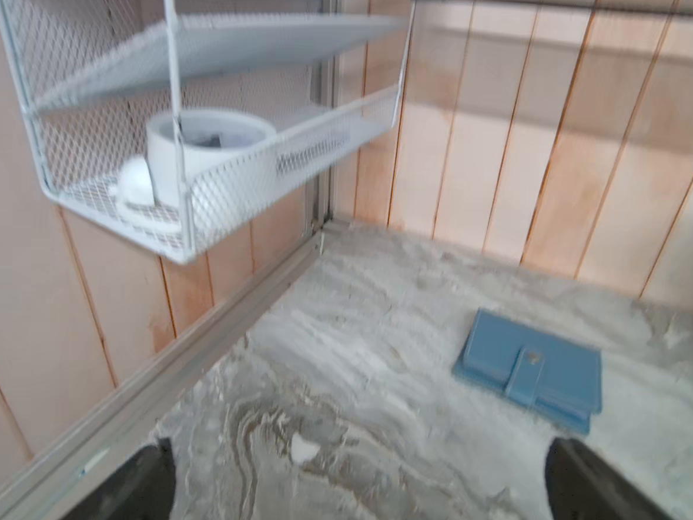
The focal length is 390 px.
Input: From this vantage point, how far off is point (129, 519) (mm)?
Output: I'd estimate 78 mm.
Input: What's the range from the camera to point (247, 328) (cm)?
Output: 37.1 cm from the camera.
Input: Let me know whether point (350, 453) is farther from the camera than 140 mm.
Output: Yes.
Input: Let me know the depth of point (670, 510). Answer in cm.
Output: Roughly 25.3 cm.
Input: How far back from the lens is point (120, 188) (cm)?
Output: Approximately 24.5 cm.
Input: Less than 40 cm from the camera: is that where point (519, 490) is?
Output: Yes.
